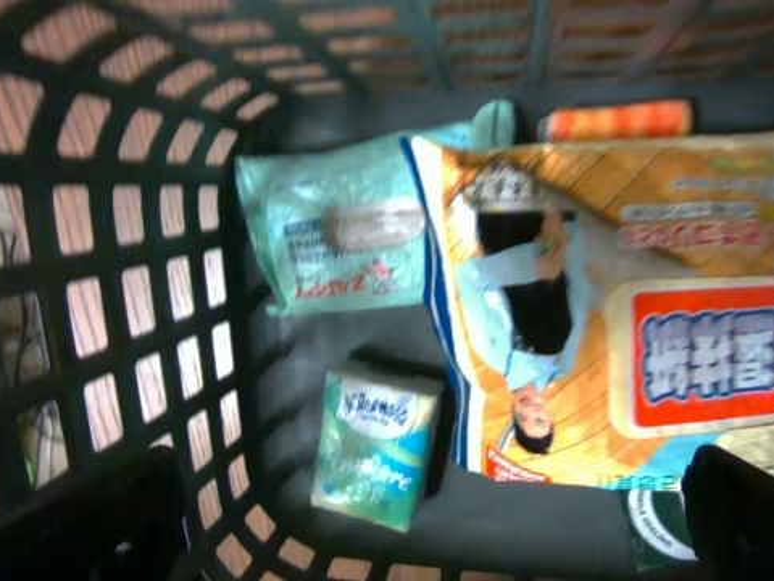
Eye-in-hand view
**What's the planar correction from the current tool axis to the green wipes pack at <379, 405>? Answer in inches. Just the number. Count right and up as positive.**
-0.8, -3.1

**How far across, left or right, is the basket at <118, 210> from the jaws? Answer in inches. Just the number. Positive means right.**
-4.4

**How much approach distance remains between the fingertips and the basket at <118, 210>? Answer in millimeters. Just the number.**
112

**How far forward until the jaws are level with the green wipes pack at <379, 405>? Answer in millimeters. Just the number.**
120

